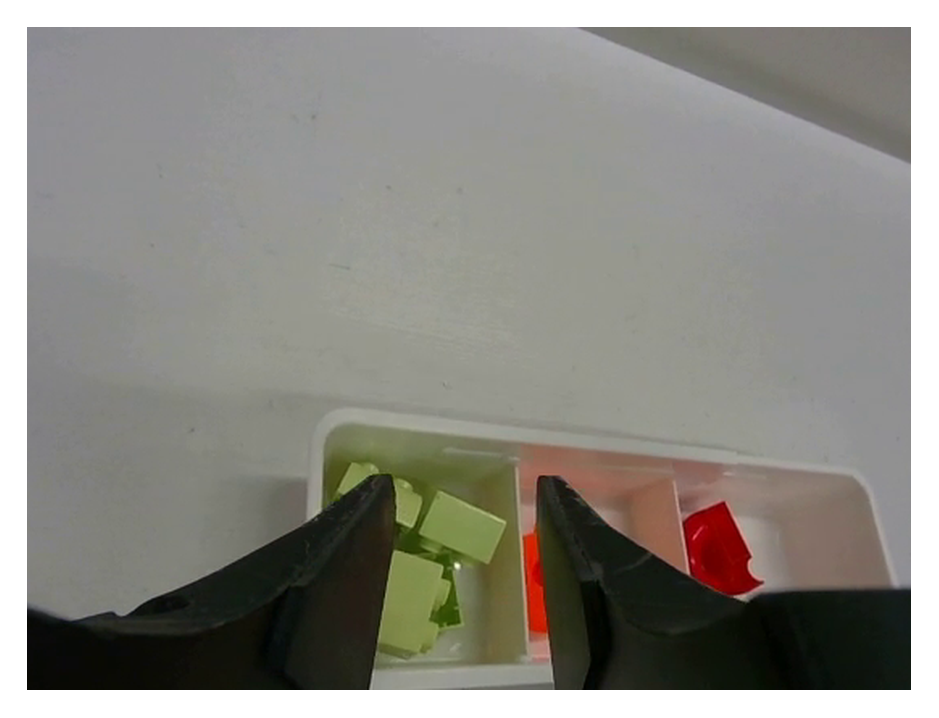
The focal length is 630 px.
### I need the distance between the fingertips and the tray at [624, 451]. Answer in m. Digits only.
0.143

